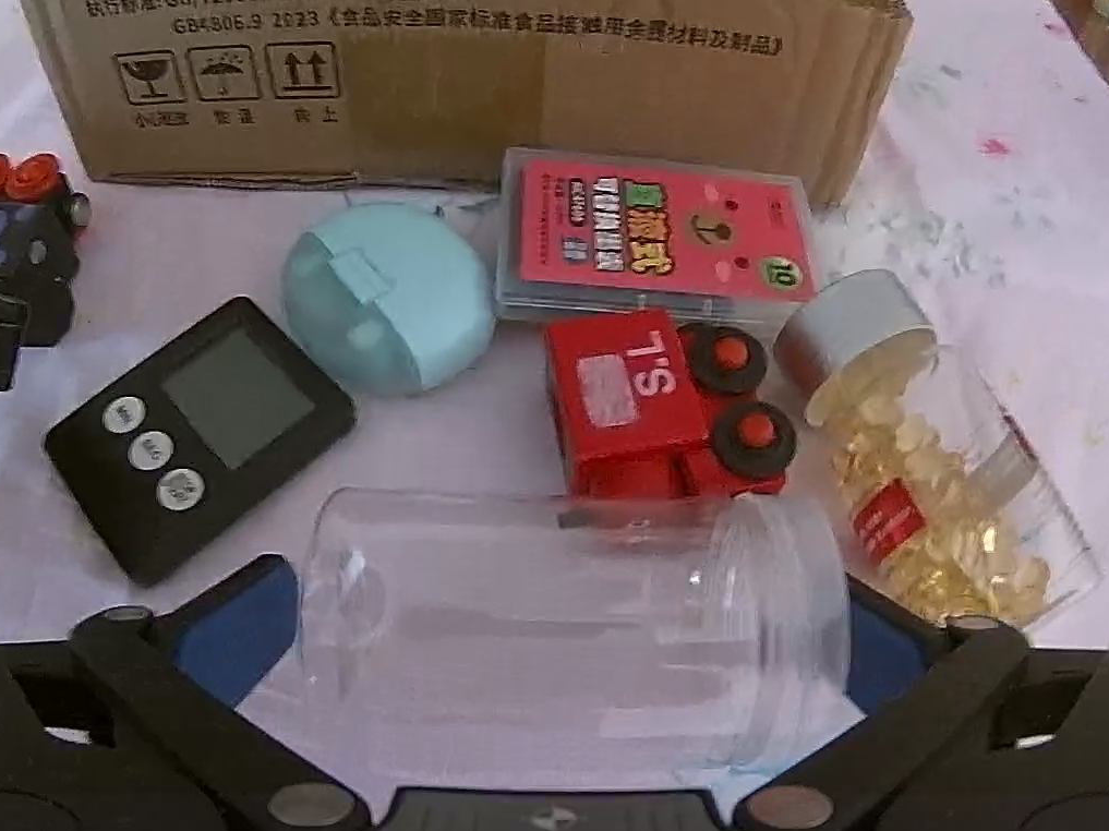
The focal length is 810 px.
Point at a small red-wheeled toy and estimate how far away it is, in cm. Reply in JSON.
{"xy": [655, 404], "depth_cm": 17.2}
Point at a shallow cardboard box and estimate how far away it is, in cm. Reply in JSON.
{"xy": [189, 53], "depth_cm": 19.6}
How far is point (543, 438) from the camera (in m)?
0.197
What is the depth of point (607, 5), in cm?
18.7
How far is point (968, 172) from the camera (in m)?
0.276
